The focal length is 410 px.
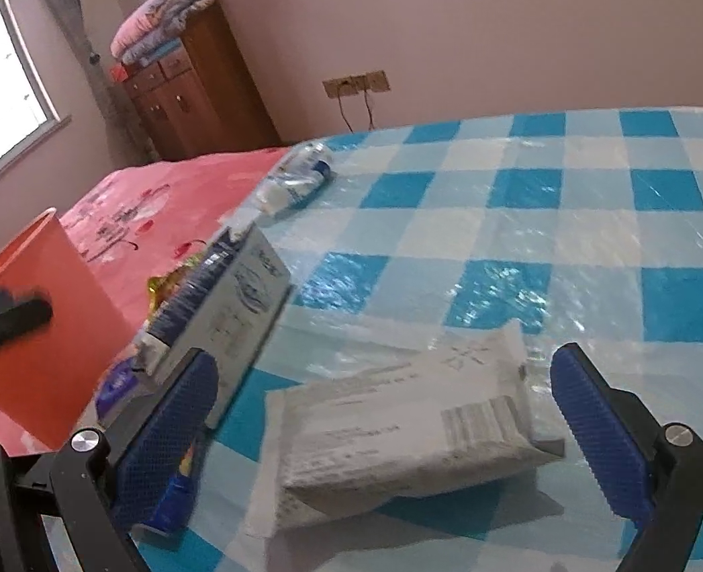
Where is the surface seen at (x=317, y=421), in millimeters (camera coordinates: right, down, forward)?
(-17, 64, 186)

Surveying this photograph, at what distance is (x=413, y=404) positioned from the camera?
0.579ft

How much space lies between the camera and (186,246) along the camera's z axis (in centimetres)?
69.4

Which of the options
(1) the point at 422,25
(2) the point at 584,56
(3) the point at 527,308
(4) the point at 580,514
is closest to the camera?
(4) the point at 580,514

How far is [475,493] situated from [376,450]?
0.163ft

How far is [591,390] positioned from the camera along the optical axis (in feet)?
0.276

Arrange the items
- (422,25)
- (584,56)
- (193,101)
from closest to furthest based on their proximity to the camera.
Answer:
(584,56)
(422,25)
(193,101)

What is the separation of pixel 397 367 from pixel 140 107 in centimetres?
268.7

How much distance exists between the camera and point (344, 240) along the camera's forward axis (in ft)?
1.069

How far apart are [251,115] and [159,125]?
2.338 feet

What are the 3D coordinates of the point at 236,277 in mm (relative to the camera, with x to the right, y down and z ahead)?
(-73, -4, 255)

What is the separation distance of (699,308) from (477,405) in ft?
0.455

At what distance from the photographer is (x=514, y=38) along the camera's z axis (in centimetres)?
111.8

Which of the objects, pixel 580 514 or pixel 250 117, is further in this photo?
pixel 250 117

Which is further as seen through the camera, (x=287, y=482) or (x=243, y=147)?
(x=243, y=147)

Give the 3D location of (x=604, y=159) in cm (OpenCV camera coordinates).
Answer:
(20.6, -9.9, 28.0)

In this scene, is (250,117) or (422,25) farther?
(250,117)

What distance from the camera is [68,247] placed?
335mm

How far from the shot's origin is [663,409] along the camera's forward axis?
14.4 cm

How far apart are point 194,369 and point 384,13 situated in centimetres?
159.6

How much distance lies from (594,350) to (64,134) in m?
2.972

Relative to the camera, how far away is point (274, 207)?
384mm

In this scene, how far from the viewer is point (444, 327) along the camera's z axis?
231 mm
